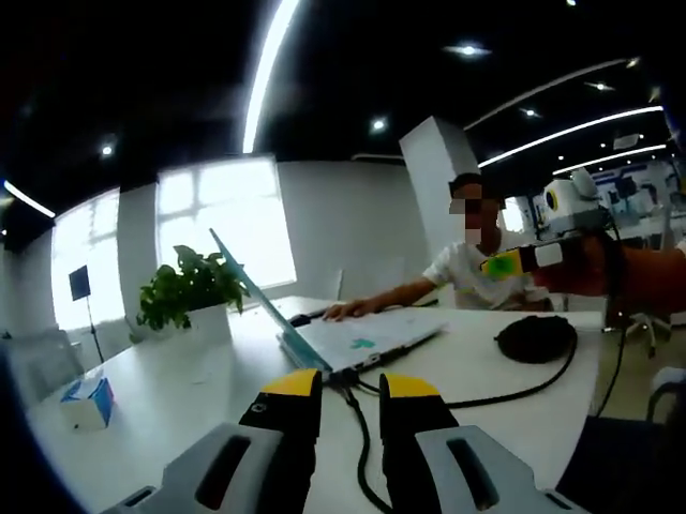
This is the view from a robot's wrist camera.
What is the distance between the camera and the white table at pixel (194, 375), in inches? 14.8 in.
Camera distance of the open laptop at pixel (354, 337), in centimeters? 43.3 cm.
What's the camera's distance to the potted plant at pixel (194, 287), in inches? 25.0 in.
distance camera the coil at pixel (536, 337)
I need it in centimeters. 22.5 cm.
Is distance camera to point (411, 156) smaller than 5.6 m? Yep.
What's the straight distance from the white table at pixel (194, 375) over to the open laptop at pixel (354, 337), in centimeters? 36.9 cm.
